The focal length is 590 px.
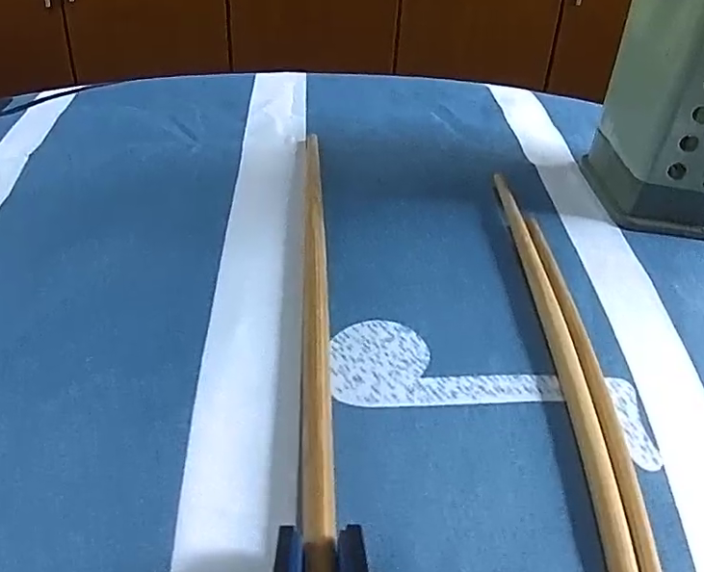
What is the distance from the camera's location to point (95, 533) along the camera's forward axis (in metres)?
0.124

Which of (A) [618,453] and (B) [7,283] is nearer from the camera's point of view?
(A) [618,453]

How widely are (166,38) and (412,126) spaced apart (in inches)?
47.26

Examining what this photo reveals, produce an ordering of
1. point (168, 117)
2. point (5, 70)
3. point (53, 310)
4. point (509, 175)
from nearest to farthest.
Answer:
point (53, 310), point (509, 175), point (168, 117), point (5, 70)

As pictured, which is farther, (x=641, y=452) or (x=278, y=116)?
(x=278, y=116)

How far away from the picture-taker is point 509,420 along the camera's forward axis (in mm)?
160

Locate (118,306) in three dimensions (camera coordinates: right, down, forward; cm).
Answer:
(-7.6, 0.5, 18.4)

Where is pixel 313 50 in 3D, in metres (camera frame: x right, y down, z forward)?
(-0.084, -0.566, 1.335)

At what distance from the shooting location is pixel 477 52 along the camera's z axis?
1357mm

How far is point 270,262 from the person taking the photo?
0.204 metres

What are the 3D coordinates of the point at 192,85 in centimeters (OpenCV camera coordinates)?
(-8.9, -11.9, 32.2)

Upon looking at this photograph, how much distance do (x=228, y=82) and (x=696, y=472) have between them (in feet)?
0.983

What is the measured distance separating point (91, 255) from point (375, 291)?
4.08 inches

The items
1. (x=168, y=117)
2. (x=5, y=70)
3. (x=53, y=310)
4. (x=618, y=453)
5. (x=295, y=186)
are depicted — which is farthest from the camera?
(x=5, y=70)

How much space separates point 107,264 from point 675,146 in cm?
22.8

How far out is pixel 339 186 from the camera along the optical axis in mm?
244

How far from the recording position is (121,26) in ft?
4.058

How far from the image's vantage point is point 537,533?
0.134 m

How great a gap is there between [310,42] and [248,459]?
52.62 inches

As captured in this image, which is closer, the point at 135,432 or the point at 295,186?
the point at 135,432

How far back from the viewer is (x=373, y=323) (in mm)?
185

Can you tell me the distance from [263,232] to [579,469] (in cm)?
13.6

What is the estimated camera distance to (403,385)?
0.547 feet
